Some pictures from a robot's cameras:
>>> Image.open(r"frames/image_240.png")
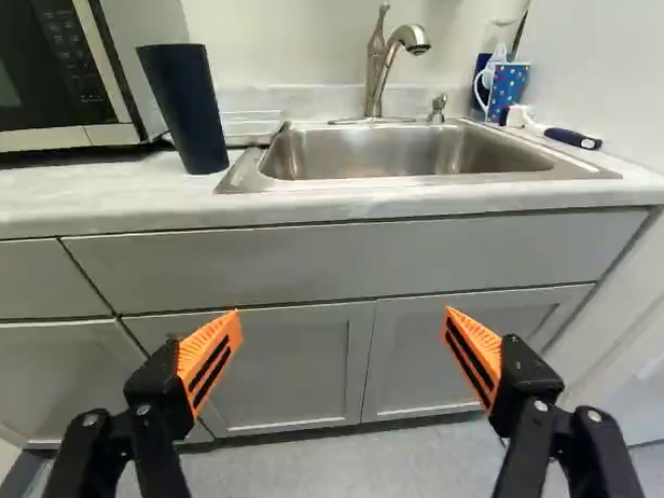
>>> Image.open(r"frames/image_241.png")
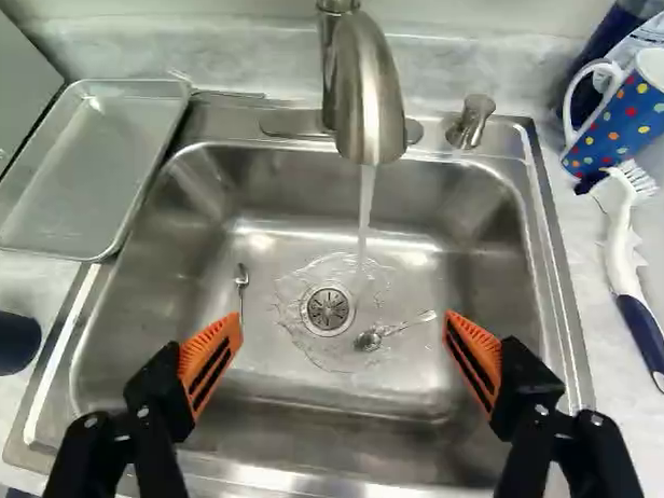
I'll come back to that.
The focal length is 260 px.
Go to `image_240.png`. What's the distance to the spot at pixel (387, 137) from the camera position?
74.7 centimetres
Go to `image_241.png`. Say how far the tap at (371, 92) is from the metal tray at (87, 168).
46.9 centimetres
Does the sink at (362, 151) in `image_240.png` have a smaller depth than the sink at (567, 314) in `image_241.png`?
nope
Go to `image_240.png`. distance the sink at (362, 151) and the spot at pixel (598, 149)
52.7 centimetres
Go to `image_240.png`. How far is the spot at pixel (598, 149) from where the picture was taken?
50.0 centimetres
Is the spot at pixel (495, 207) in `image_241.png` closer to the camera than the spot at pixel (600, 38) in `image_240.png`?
yep
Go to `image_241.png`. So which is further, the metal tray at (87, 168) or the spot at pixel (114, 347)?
the metal tray at (87, 168)
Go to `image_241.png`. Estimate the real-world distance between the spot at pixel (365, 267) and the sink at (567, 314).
32.9 centimetres
